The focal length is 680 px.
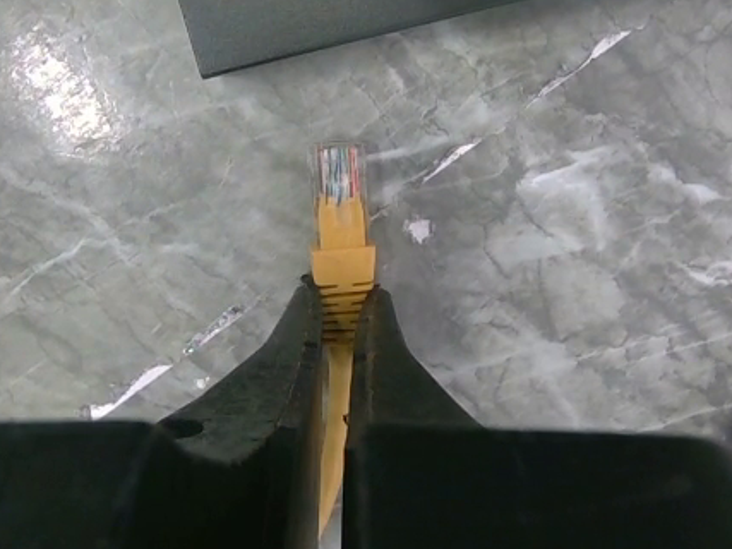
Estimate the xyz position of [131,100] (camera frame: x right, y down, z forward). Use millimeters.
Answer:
(-48, -36, 136)

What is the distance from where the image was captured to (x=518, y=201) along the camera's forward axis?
0.491 ft

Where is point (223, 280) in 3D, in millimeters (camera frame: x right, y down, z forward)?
(-31, 1, 150)

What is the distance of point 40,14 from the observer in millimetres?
129

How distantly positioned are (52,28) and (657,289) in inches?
5.68

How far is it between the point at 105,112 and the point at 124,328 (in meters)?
0.048

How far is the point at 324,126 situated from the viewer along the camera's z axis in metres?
0.141

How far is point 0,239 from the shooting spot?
14.3cm

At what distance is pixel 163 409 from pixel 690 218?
129mm

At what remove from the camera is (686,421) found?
171 millimetres

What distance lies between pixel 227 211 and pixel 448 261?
5.0cm

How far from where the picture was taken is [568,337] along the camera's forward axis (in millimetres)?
161

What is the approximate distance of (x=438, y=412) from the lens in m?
0.082

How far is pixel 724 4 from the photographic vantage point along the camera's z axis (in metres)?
0.140

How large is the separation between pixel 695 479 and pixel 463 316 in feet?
0.408

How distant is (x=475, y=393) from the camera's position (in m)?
0.164

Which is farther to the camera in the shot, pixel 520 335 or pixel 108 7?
pixel 520 335

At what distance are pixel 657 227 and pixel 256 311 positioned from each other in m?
0.094

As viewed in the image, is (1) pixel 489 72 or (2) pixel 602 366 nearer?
(1) pixel 489 72

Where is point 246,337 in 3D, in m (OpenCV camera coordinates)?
(-0.027, 0.014, 0.154)
